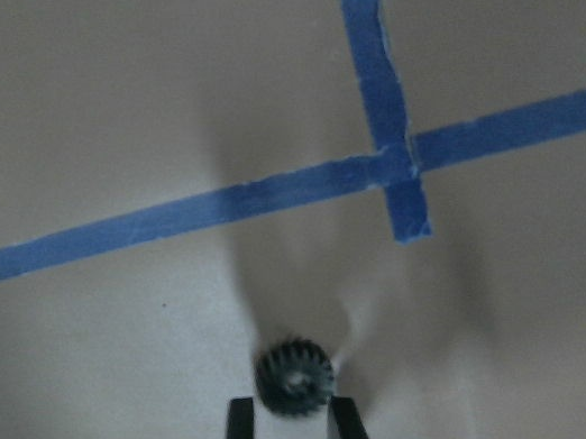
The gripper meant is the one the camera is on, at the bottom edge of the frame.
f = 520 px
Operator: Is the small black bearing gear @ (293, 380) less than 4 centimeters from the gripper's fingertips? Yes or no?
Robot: Yes.
